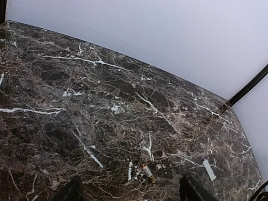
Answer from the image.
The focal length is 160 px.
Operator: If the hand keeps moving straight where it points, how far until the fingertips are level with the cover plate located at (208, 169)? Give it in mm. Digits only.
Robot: 202
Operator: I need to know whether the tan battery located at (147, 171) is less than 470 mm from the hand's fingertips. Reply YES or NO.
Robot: YES.
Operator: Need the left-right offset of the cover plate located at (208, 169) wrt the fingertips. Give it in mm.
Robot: right by 219
